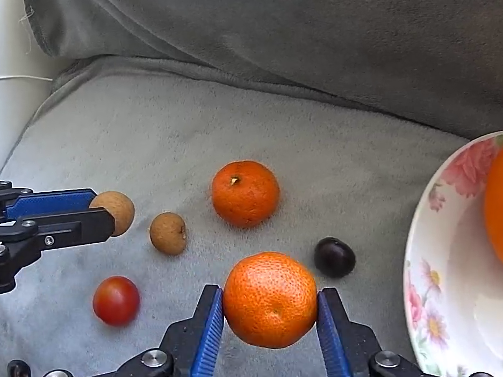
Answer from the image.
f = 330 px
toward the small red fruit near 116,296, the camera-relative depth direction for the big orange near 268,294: farther
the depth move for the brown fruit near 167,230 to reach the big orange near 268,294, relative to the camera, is closer
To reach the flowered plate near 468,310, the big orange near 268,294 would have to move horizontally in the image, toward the right.
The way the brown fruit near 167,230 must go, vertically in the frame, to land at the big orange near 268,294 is down.
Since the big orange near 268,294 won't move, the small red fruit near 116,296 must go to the right in the image to meet it.
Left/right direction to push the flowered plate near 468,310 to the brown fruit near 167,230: left.
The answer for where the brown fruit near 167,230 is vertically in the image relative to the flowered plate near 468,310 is up.
